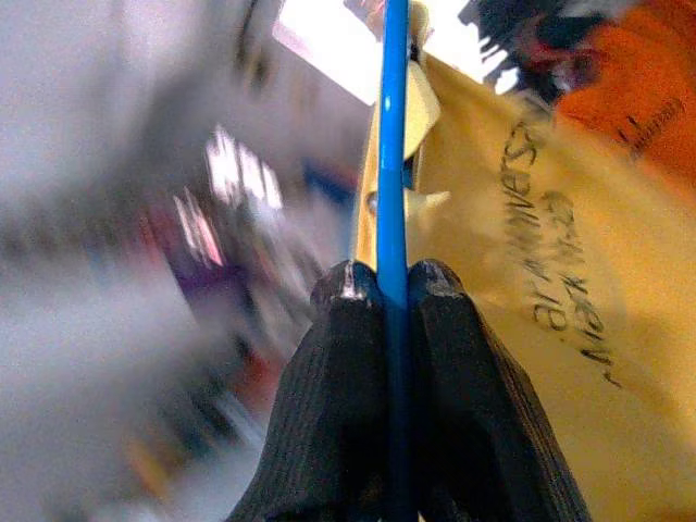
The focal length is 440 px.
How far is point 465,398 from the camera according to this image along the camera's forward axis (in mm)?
60

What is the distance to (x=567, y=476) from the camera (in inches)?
2.25

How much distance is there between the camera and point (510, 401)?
0.061m

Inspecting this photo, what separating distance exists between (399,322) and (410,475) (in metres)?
0.025

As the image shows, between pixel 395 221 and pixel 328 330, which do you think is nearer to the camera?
pixel 328 330

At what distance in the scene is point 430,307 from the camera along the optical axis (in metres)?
0.075

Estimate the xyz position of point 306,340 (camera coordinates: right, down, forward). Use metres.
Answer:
(-0.007, 0.013, 0.072)

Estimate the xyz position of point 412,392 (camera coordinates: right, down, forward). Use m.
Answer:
(0.011, 0.022, 0.072)

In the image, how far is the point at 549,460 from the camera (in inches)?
2.24

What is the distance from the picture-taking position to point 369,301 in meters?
0.076

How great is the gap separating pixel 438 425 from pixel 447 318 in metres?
0.018

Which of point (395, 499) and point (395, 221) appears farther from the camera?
point (395, 221)

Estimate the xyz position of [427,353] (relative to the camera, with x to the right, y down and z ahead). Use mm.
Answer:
(12, 14, 67)

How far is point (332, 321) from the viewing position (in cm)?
7.1

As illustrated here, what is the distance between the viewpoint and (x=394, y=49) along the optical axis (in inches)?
4.52

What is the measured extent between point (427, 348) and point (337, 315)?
0.60 inches

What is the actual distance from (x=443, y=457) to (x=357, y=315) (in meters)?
0.024

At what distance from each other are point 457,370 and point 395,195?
45 mm

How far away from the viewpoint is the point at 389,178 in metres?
0.099

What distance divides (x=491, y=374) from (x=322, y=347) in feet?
0.081
